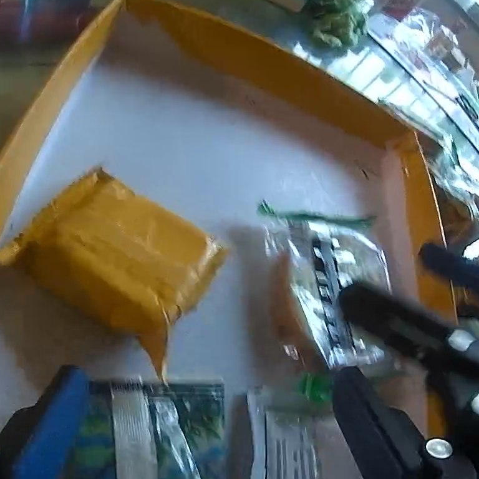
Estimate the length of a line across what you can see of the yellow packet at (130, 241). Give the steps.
Actual span ≈ 5.0 cm
Edge pixels: (83, 310), (157, 204)
Span in the image = √((157 − 83)² + (310 − 204)²) = 129 px
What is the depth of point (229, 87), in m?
0.228
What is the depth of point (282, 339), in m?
0.172
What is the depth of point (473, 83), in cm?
67.6
